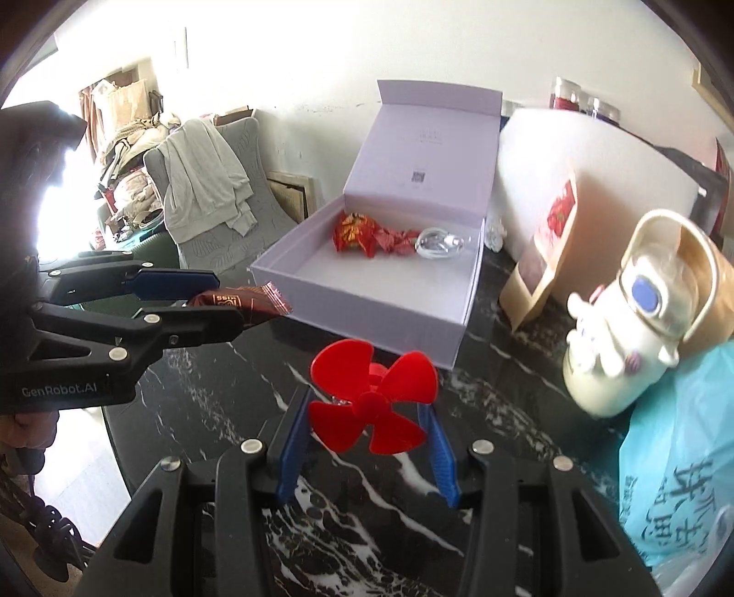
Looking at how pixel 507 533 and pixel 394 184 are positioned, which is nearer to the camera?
pixel 507 533

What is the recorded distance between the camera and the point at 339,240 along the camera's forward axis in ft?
1.206

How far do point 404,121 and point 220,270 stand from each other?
0.691 meters

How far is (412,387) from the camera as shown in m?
0.101

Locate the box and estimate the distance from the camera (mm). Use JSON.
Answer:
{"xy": [367, 302], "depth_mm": 240}

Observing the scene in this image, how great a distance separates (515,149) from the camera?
32.0 cm

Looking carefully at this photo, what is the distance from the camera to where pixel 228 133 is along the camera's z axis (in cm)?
77.0

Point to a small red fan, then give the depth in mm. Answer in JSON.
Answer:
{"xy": [374, 400], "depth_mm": 98}

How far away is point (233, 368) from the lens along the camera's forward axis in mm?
256

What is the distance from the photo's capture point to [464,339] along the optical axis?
0.279 metres

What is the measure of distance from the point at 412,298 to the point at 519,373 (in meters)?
0.145

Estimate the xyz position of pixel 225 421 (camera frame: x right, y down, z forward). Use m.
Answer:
(-0.124, 0.092, 0.216)

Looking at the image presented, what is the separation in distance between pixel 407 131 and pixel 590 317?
0.403 m

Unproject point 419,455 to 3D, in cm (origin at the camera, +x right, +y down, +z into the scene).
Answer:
(4.2, 10.6, 19.8)

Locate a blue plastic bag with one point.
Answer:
(679, 478)

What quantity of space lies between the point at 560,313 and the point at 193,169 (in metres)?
1.031

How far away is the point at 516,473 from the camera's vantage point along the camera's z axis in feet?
0.202

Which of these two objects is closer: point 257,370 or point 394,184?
point 257,370

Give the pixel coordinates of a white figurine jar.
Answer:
(614, 349)

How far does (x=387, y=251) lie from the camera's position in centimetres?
38.4

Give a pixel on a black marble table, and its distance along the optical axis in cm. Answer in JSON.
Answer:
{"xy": [390, 519], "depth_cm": 16.3}

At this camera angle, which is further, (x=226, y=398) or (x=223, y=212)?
(x=223, y=212)
